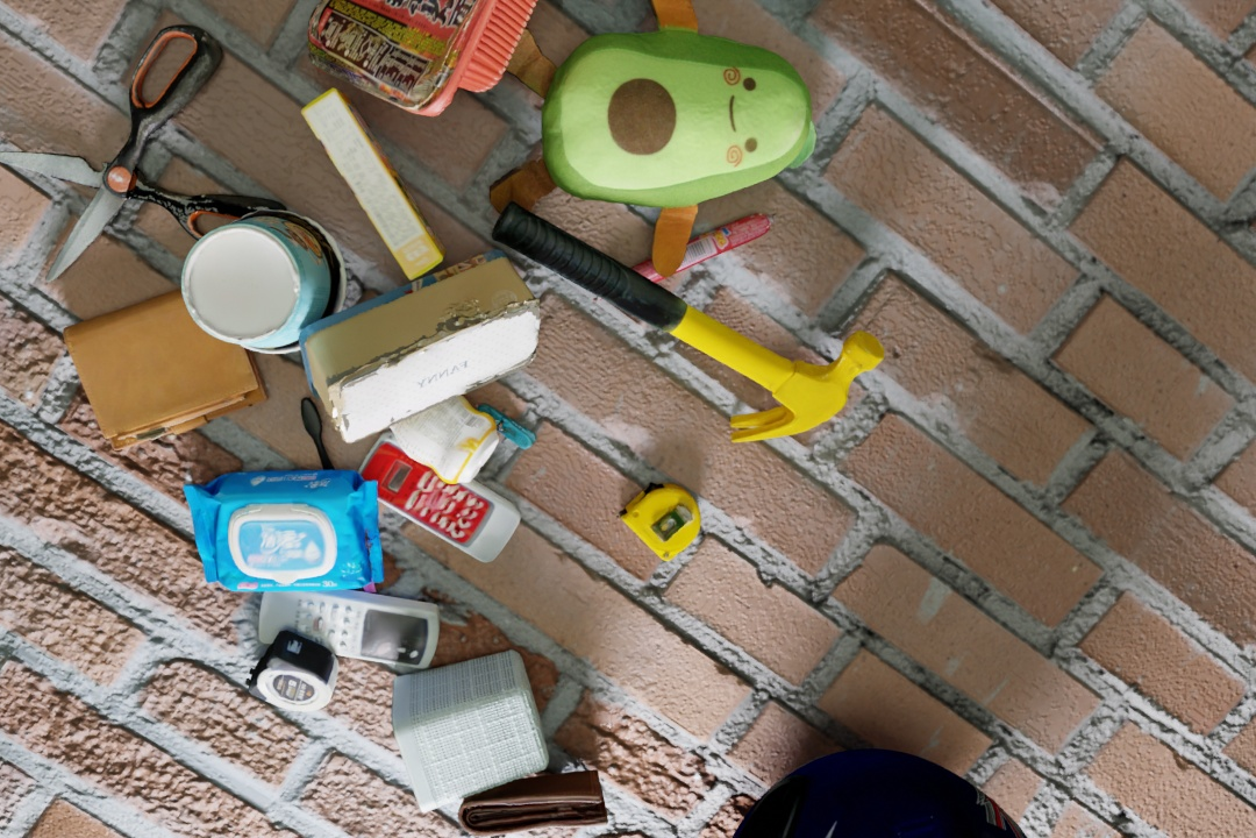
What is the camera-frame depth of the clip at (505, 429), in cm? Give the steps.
Edge pixels: (475, 407), (534, 443)
Physical size across the line of sight ≈ 5.6 cm
Size in pixels = √((534 - 475)² + (443 - 407)²) = 69 px
Focal length ≈ 1070 px
Distance from the camera = focal length × physical size / size in pixels = 1070 × 5.6 / 69 = 86.8 cm
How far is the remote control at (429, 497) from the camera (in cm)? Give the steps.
Edge pixels: (367, 454), (510, 539)
Physical size across the line of sight ≈ 13.6 cm
Size in pixels = √((510 - 367)² + (539 - 454)²) = 166 px
Distance from the camera = focal length × physical size / size in pixels = 1070 × 13.6 / 166 = 87.7 cm
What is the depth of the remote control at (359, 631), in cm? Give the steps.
Edge pixels: (260, 610), (438, 640)
Physical size across the line of sight ≈ 15.1 cm
Size in pixels = √((438 - 260)² + (640 - 610)²) = 181 px
Distance from the camera = focal length × physical size / size in pixels = 1070 × 15.1 / 181 = 89.3 cm
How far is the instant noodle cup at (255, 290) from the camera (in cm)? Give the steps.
Edge pixels: (180, 281), (350, 281)
Physical size across the line of sight ≈ 12.1 cm
Size in pixels = 350 - 180 = 170 px
Distance from the camera = focal length × physical size / size in pixels = 1070 × 12.1 / 170 = 76.2 cm
